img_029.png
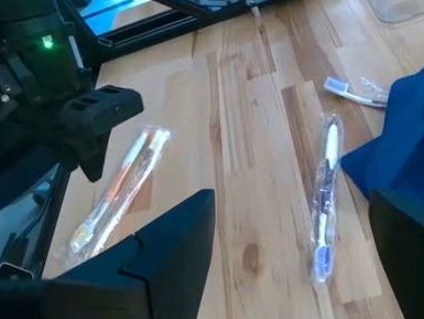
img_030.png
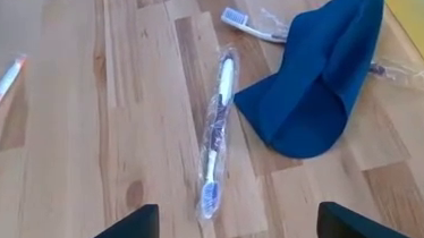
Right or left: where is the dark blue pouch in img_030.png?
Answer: right
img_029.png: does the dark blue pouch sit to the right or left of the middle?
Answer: right
